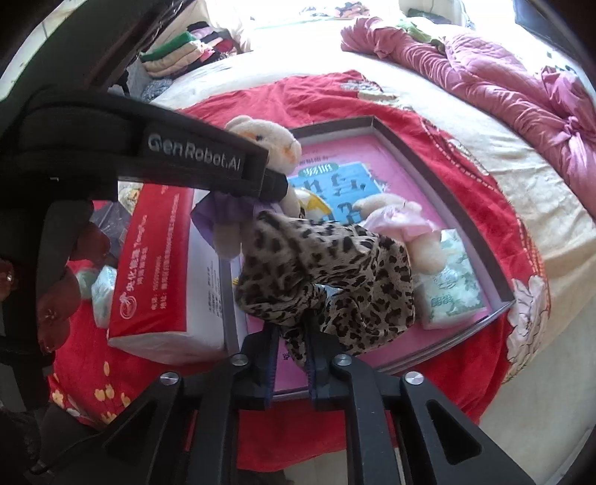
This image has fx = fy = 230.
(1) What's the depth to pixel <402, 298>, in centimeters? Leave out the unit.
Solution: 10.4
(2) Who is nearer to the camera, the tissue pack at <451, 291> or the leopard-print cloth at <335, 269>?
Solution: leopard-print cloth
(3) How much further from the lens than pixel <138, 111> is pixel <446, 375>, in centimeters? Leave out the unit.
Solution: 9.6
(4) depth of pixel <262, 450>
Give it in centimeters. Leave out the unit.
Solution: 13.6
